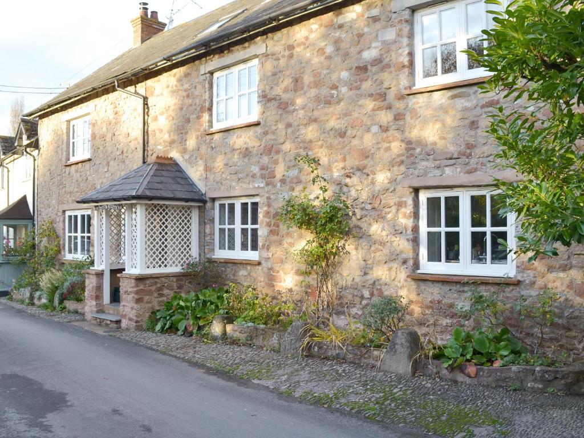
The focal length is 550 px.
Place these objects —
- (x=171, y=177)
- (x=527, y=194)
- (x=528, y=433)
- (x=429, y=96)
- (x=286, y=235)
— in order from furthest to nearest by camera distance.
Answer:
(x=171, y=177)
(x=286, y=235)
(x=429, y=96)
(x=528, y=433)
(x=527, y=194)

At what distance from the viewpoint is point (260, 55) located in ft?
35.0

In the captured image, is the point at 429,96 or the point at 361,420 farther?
the point at 429,96

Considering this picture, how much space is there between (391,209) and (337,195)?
985 mm

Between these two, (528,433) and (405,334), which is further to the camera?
(405,334)

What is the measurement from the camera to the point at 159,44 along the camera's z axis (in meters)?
16.9

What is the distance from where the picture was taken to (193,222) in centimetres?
1186

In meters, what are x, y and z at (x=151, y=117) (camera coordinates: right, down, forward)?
(-3.37, -2.42, 13.19)

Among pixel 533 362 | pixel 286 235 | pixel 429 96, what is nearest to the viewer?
pixel 533 362

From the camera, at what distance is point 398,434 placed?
17.6 ft

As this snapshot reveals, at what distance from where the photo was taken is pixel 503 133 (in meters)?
4.91

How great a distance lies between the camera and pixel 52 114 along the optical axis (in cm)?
1723

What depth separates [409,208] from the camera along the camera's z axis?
831cm

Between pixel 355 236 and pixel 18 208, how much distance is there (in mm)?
15166

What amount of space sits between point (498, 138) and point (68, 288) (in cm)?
1195

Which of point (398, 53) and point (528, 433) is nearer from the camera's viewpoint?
point (528, 433)

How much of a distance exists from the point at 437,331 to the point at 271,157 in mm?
4440

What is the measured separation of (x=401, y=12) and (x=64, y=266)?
1207 centimetres

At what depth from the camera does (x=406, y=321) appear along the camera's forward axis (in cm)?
831

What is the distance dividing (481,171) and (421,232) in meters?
1.32

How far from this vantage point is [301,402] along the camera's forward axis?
6434mm

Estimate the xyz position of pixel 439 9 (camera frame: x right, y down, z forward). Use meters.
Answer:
(2.21, -3.15, 8.27)

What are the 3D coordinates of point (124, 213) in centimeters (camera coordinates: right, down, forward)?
(-407, -15, 1335)
